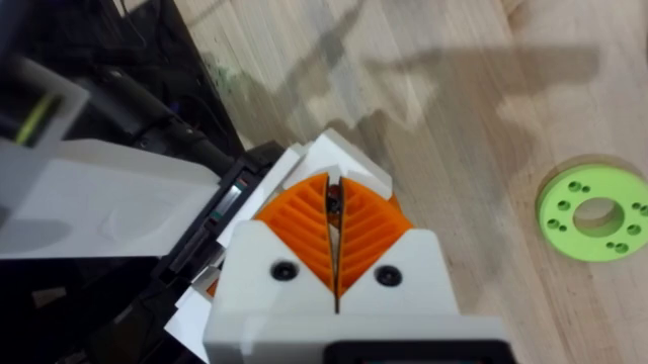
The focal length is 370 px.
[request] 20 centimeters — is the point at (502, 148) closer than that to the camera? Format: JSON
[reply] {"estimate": false}
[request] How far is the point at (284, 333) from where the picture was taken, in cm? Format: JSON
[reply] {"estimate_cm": 9.4}
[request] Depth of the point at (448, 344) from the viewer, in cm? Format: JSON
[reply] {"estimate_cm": 8.9}
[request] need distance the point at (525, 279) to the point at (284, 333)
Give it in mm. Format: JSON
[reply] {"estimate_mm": 355}
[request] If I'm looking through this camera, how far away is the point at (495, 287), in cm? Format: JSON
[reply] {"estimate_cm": 38.4}
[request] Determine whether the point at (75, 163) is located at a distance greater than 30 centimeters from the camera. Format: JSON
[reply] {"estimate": false}
